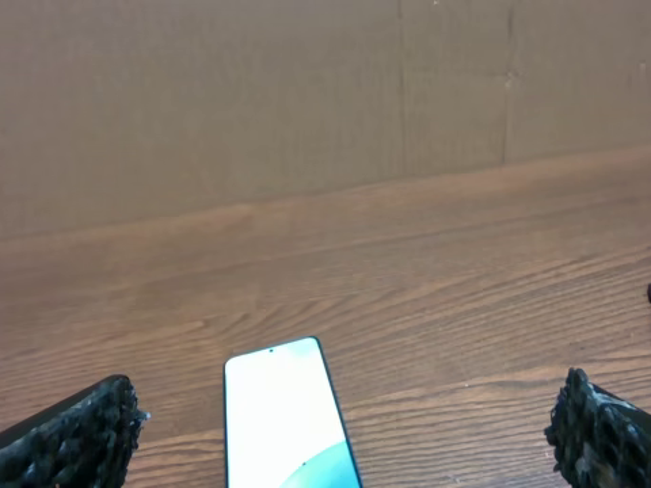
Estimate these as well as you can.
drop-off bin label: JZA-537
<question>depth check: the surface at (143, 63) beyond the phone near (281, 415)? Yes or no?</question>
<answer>yes</answer>
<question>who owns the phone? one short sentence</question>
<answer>Can't tell who owns it from the photo.</answer>
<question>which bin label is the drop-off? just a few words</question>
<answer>JZA-537</answer>
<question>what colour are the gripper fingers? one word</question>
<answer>Black</answer>
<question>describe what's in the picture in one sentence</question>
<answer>A phone with a bright, mostly white screen lies on a brown wood-grain surface in front of a cardboard wall, with dark, rough-textured gripper fingers at the left and right edges.</answer>
